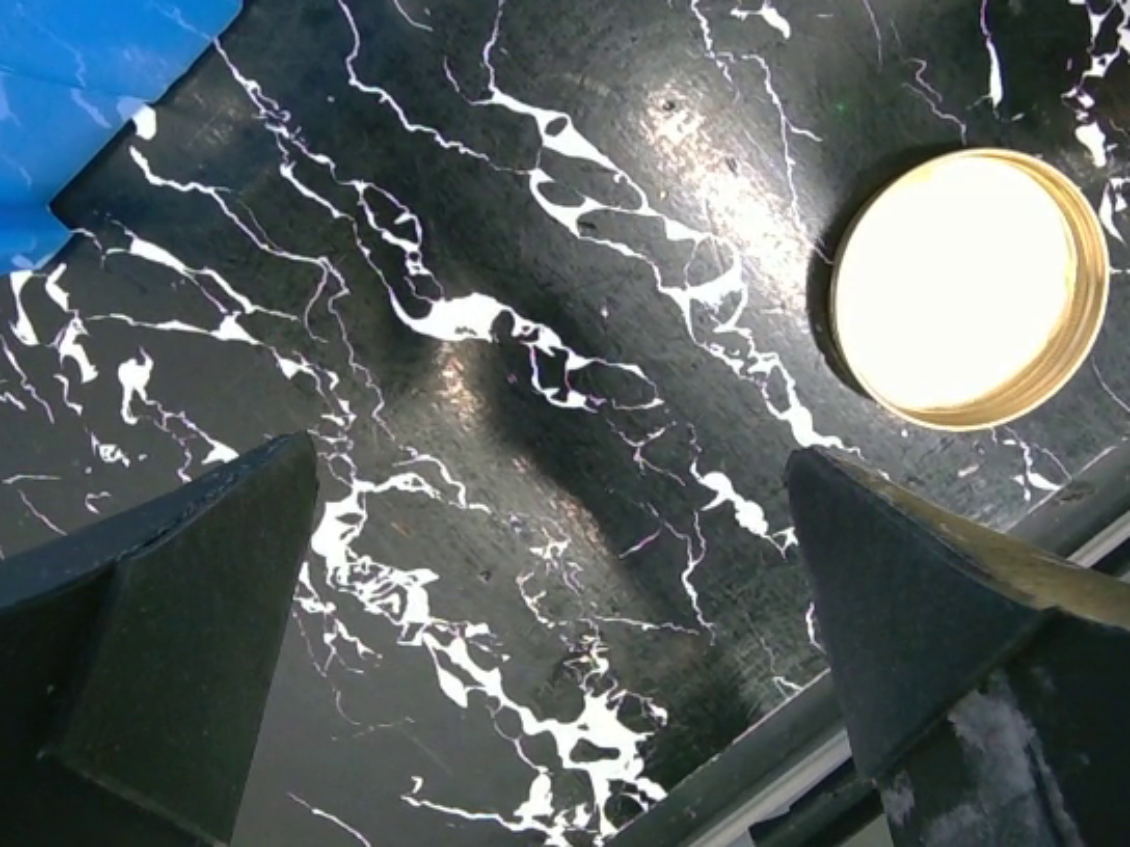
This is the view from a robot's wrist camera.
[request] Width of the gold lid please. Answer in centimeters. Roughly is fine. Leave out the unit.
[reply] 9
